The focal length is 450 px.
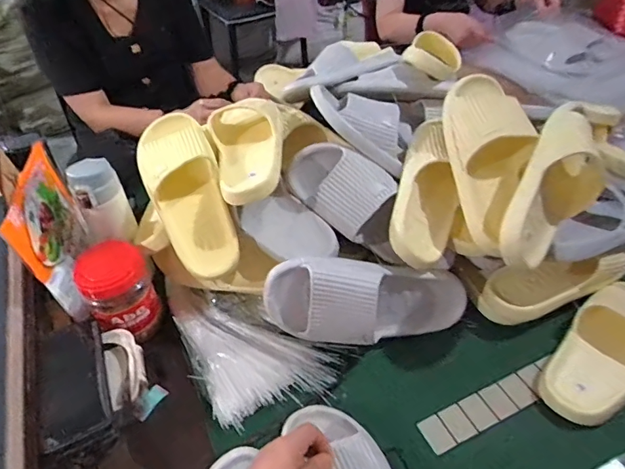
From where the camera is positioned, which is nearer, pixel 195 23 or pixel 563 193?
pixel 563 193

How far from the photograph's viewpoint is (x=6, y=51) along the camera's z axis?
1.923 m

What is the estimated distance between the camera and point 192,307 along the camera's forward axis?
649 millimetres

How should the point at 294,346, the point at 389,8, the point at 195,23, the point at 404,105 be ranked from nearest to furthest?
the point at 294,346 → the point at 404,105 → the point at 195,23 → the point at 389,8

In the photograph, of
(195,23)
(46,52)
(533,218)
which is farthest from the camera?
(195,23)

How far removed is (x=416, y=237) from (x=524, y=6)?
1078 millimetres

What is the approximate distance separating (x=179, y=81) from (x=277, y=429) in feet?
2.986

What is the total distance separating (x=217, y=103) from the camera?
893mm

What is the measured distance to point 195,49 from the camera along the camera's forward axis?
44.30 inches

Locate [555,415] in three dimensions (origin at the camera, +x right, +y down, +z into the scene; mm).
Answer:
(290, 217, 570)

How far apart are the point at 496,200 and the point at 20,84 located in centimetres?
230.7

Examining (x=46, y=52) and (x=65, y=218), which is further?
(x=46, y=52)

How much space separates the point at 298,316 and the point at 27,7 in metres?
0.957

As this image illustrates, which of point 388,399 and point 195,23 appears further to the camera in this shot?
point 195,23

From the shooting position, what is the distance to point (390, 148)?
2.125 feet

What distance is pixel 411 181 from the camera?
604 millimetres

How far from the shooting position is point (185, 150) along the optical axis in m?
0.603

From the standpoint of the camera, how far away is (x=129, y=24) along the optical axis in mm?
1033

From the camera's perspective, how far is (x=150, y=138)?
23.95 inches

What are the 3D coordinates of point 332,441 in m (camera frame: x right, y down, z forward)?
(0.021, 0.224, 0.498)

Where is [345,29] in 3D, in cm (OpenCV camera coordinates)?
(18.8, -119.0, 254.9)

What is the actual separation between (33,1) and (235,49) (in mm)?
1529

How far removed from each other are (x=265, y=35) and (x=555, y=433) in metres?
2.375
